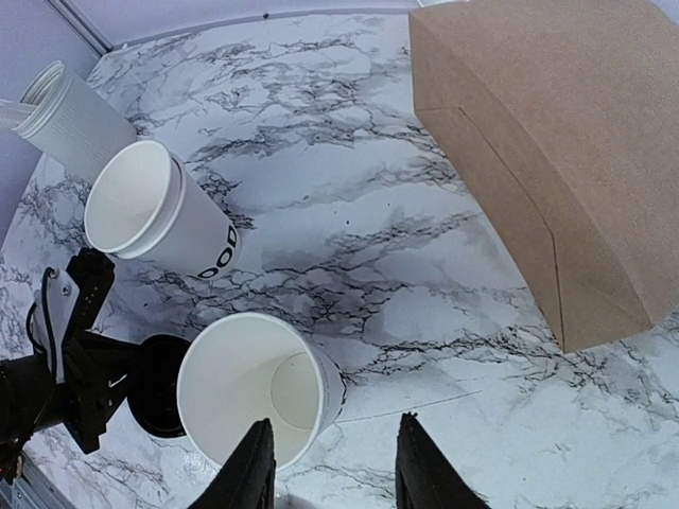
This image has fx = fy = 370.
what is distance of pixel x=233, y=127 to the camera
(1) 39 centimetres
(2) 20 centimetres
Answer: 1
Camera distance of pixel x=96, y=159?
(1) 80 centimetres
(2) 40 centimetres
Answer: 2
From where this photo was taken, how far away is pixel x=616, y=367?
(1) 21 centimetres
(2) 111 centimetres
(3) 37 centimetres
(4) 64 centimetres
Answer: 1
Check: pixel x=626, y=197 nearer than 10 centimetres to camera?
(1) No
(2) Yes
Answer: 1
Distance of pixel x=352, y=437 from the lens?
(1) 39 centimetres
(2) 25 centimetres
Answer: 2
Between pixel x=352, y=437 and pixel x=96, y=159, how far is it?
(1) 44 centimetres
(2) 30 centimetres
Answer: 1
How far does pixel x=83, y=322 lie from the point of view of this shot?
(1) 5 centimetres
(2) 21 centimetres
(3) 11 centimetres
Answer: 2
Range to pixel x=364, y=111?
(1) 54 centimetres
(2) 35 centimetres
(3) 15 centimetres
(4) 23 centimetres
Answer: 2
